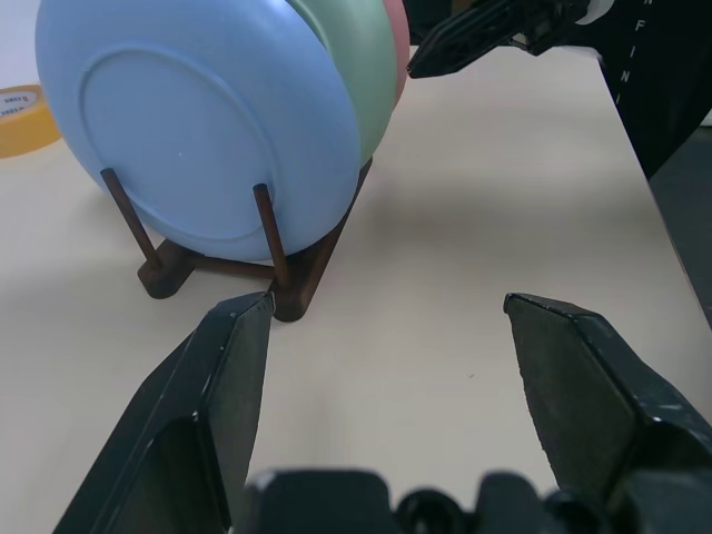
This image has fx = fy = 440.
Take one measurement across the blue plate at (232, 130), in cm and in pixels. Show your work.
True span ≈ 15.6 cm
Edge pixels: (60, 130), (357, 130)
Span in the image = 357 − 60 = 297 px
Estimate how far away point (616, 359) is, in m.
0.067
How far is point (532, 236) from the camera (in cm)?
30.8
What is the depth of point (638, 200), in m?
0.334
